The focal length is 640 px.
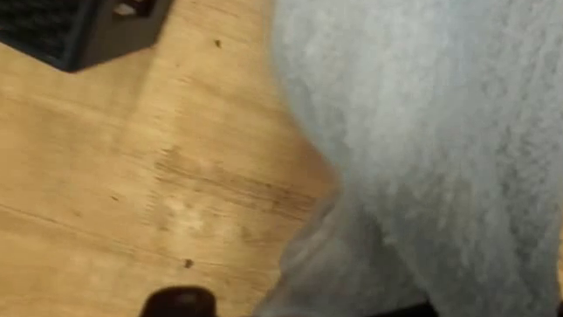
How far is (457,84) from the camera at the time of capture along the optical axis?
0.139m

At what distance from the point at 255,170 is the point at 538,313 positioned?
29.5cm

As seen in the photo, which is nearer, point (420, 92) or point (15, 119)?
point (420, 92)

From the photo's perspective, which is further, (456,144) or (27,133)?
(27,133)

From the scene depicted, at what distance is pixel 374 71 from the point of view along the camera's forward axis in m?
0.140

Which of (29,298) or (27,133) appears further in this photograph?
(29,298)

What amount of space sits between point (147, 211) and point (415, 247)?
304 mm

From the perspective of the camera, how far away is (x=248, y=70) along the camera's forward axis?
39.1cm

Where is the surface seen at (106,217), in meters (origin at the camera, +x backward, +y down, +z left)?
(-0.420, 0.039, 0.112)

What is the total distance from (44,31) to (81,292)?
206 mm

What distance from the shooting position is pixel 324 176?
15.98 inches

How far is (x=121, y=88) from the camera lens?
0.398 meters

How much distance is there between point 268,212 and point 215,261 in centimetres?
5.0

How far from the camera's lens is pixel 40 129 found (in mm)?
407

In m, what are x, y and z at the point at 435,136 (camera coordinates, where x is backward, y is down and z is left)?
(-0.140, -0.005, -0.034)

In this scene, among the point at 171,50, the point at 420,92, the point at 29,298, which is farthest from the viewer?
the point at 29,298

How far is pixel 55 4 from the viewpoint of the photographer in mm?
345

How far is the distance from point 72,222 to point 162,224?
0.058 metres

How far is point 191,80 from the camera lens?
395 mm

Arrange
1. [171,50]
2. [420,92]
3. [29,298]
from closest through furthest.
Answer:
1. [420,92]
2. [171,50]
3. [29,298]

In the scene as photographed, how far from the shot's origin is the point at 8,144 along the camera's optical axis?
1.348 ft

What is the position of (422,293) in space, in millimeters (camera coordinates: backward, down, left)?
(-138, 30, -31)
